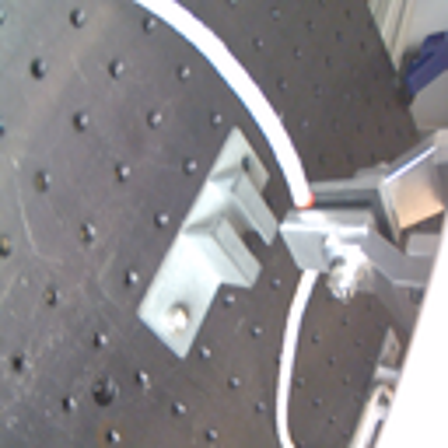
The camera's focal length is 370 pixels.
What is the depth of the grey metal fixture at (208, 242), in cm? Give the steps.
Physical size ≈ 3.7 cm
Edge pixels: (179, 227), (257, 267)
Size in the image = √((257 − 179)² + (267 − 227)²) = 88 px
Depth = focal length × physical size / size in the image = 370 × 3.7 / 88 = 15.6 cm
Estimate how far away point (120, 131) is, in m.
0.15
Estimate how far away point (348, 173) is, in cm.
25.3
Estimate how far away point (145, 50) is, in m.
0.16
